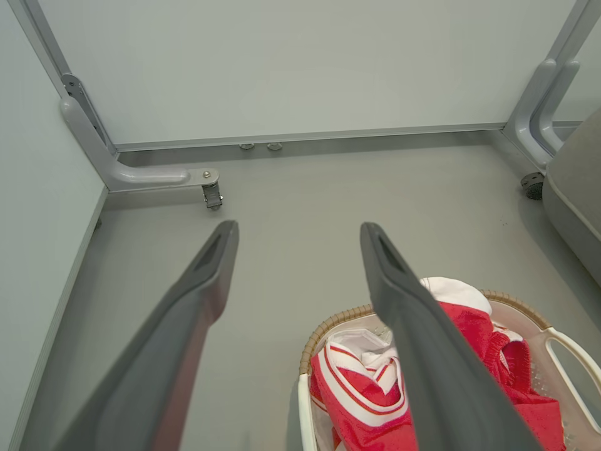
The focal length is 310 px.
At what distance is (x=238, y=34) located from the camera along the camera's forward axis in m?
0.513

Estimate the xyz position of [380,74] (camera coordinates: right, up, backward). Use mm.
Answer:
(163, 306, -611)

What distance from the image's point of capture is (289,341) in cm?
48.4

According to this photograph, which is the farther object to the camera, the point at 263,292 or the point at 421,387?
the point at 263,292

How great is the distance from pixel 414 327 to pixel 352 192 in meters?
0.630

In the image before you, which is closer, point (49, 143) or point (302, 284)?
point (49, 143)

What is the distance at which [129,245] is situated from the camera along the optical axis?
0.582m

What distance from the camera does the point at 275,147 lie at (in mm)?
778

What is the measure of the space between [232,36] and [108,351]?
561 millimetres

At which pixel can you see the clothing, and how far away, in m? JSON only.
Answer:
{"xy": [365, 400], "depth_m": 0.286}

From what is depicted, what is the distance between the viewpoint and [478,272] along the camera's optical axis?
1.876 feet

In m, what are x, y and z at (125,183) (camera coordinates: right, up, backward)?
(-0.330, 0.079, -0.558)

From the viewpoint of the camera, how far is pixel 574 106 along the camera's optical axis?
0.750m

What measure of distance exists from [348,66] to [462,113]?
1.042 feet

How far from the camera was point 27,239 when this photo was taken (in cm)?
35.9

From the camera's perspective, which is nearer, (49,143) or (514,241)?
(49,143)

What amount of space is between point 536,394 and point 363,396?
22.8 cm

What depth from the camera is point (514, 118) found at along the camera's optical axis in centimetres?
72.9
